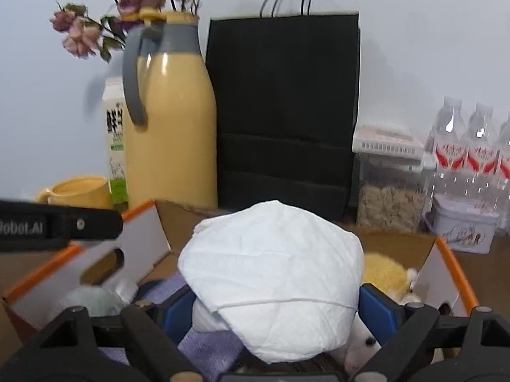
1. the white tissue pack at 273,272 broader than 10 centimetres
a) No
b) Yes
a)
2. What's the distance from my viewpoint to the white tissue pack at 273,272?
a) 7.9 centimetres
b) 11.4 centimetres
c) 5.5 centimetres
b)
